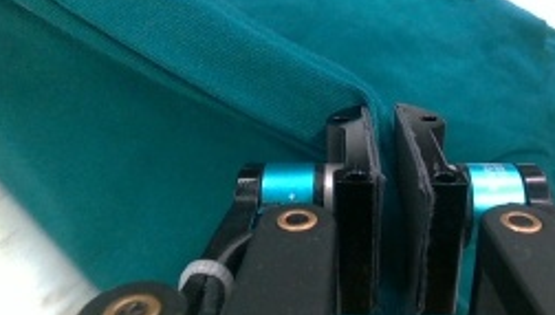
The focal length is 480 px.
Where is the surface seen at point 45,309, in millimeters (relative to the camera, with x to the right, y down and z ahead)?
(-66, 44, 148)

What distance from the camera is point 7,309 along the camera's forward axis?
147mm

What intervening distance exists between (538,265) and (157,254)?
0.105 metres

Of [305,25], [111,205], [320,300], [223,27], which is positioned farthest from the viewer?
[305,25]

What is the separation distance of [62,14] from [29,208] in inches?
2.72

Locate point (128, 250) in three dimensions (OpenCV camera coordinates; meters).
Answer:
(-0.041, 0.026, 0.141)

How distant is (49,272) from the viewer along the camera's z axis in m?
0.154

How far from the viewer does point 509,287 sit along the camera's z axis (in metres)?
0.060

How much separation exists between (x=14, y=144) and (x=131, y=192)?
4.5 cm

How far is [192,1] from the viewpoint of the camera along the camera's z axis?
0.115 meters

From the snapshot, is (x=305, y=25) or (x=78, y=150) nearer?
(x=78, y=150)

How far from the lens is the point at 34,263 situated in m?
0.156

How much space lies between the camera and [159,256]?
0.453ft

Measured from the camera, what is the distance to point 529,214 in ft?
0.223

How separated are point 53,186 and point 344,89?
9.4 cm

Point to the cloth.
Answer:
(91, 100)

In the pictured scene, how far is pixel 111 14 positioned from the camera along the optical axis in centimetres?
12.1
